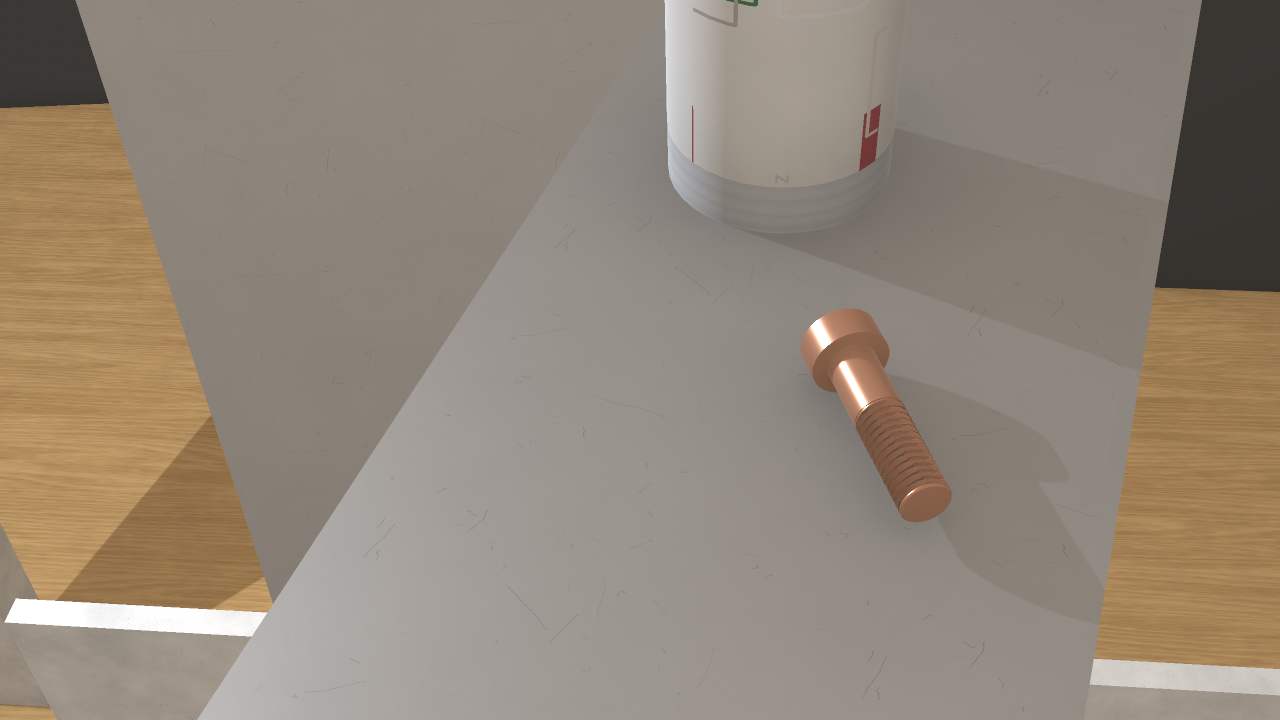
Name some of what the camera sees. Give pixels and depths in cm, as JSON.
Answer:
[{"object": "bolt", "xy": [875, 409], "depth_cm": 32.1}]

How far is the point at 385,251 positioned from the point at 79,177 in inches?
91.92

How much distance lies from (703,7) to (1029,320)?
0.109 meters

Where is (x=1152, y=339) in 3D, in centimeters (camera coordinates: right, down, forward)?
(81.1, -3.2, 234.3)

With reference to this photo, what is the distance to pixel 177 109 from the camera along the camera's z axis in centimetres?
55.7

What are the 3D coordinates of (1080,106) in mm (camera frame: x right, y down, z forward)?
(127, -73, 425)

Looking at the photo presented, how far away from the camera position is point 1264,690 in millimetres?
934

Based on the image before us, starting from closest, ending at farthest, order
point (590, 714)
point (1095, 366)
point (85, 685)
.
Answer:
point (590, 714) < point (1095, 366) < point (85, 685)

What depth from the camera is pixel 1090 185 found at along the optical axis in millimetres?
398

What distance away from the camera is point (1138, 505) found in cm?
209.8

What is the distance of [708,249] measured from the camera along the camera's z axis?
1.257 ft

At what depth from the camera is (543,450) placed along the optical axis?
33.4 cm

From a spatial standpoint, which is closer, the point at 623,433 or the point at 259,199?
the point at 623,433

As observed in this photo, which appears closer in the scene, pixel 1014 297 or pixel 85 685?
pixel 1014 297

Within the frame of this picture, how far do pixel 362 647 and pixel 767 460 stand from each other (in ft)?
0.318

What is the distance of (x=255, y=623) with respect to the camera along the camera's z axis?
993 mm

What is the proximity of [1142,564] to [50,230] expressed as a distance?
6.244 feet

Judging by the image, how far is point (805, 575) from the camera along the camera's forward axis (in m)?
0.306
